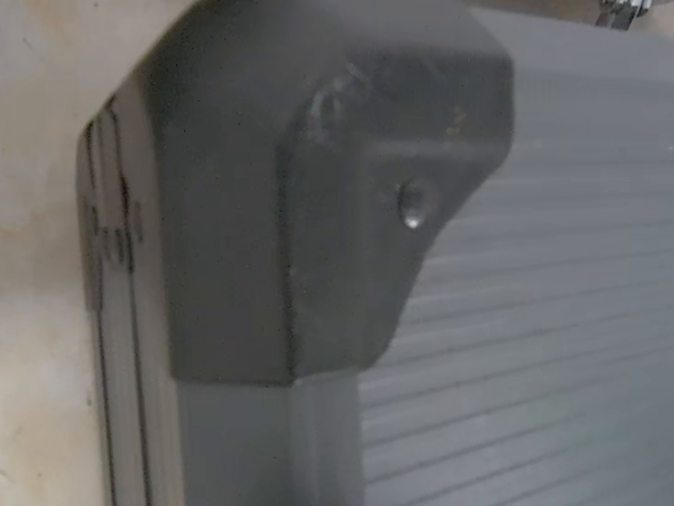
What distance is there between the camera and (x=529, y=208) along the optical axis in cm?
10.6

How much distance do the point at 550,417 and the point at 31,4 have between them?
0.14 metres

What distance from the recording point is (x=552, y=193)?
0.356ft

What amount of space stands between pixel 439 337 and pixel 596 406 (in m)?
0.04

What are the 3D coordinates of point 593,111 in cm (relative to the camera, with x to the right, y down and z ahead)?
(4.5, -2.3, 11.4)

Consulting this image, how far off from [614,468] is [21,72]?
0.483ft

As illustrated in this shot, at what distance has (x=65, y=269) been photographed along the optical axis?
145 mm

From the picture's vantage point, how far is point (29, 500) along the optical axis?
0.14 metres

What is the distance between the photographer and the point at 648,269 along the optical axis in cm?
12.2

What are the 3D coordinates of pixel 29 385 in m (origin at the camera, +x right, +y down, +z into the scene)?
(-0.075, 0.030, 0.142)

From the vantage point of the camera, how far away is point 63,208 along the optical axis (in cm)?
14.5

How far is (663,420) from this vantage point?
0.12 m

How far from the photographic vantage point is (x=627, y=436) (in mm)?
118

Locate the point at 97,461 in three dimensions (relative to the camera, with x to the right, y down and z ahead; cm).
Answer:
(-6.2, 5.0, 15.2)

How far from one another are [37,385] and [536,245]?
11.7cm

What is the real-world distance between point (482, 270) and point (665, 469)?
0.06 meters

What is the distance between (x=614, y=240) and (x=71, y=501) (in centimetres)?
13.6

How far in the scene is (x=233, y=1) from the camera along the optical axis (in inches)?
2.58
